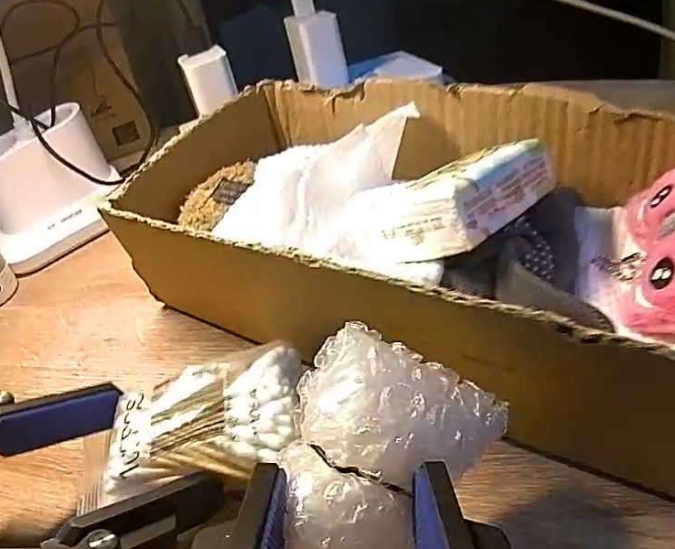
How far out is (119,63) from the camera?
1.341ft

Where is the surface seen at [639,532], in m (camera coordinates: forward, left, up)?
(0.140, -0.092, -0.076)

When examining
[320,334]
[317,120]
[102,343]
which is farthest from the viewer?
[317,120]

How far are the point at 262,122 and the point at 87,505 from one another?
0.720ft

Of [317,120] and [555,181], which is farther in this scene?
[317,120]

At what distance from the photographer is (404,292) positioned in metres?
0.142

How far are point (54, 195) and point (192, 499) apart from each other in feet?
0.958

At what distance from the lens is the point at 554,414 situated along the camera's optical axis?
14.8 centimetres

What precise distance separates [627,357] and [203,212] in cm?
19.7

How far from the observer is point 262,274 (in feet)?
0.591

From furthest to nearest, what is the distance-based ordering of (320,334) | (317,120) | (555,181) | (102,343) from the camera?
(317,120) > (102,343) > (555,181) > (320,334)

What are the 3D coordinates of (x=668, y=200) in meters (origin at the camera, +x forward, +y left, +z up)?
(0.180, -0.120, 0.029)

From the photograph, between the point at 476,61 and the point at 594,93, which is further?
the point at 476,61

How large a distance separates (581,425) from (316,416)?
77 millimetres

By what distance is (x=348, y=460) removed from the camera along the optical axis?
0.116 meters

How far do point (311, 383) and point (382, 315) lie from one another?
3.6 centimetres

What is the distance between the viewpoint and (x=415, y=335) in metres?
0.156

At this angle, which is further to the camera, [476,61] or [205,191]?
[476,61]

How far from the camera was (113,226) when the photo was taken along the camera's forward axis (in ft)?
0.751

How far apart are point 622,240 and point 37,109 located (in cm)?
40.8

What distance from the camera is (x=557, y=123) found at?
219 mm

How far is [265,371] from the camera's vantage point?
0.180 m

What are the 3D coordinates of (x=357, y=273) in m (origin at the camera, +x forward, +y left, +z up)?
(0.148, -0.005, 0.000)
